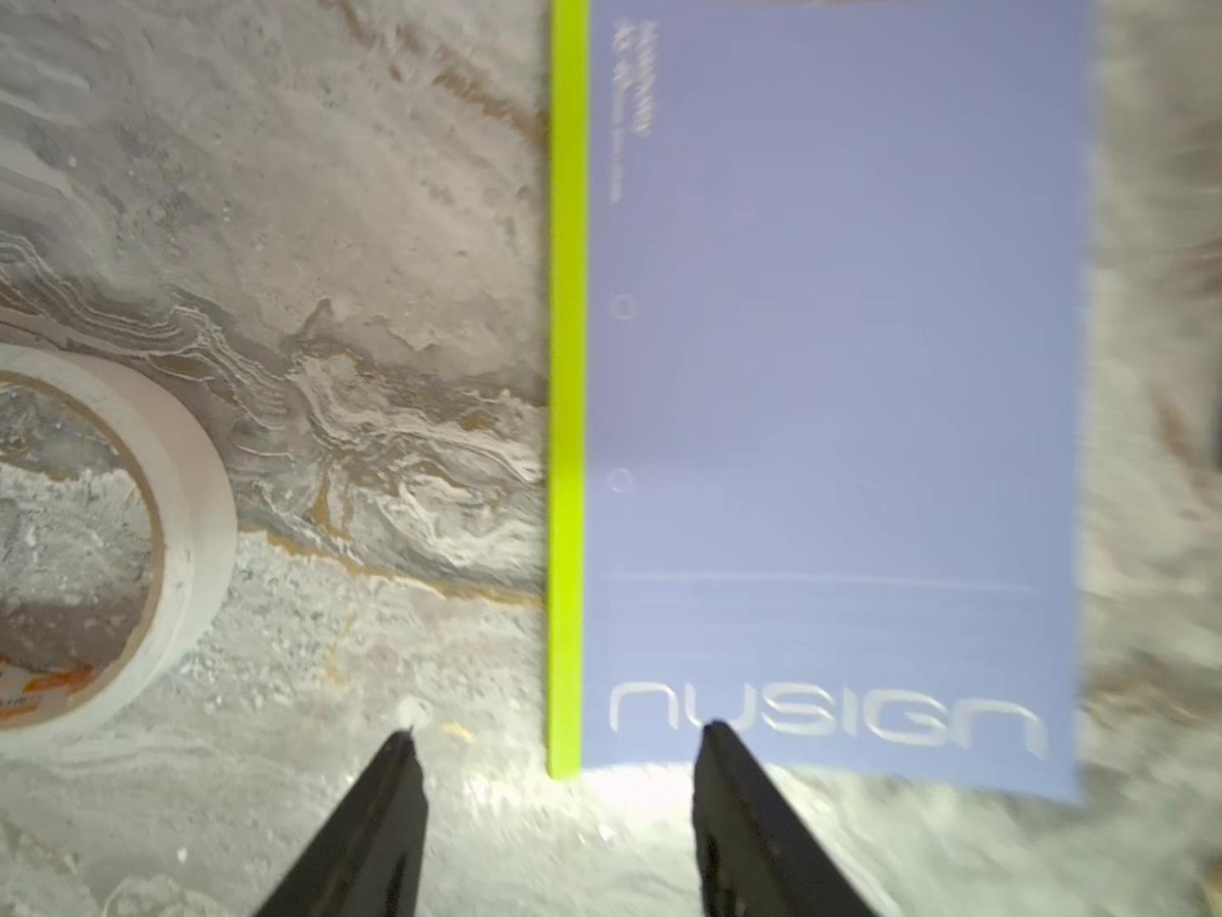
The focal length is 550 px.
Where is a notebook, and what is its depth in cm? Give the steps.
Pixel: (821, 167)
Endpoints: (549, 382), (1082, 392)
Size in the image = √((1082 − 549)² + (392 − 382)²) = 533 px
Physical size ≈ 17.5 cm
Depth = focal length × physical size ÷ size in the image = 550 × 17.5 ÷ 533 = 18.1 cm
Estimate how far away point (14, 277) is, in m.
0.147
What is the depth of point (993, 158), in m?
0.173
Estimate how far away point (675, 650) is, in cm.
17.1
